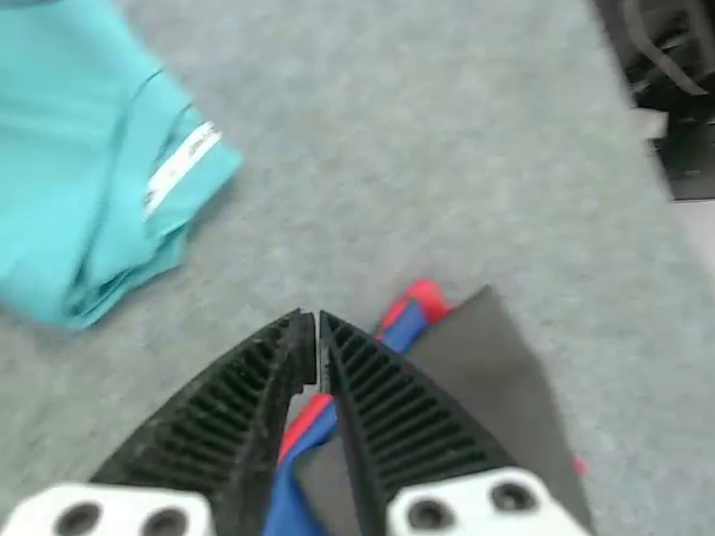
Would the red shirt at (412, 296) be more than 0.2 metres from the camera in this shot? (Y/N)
Y
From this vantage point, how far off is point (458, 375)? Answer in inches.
11.2 inches
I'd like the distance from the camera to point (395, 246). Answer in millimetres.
313 millimetres
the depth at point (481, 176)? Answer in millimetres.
336 millimetres
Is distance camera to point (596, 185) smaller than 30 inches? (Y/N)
Y
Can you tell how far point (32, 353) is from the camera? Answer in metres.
0.240 metres
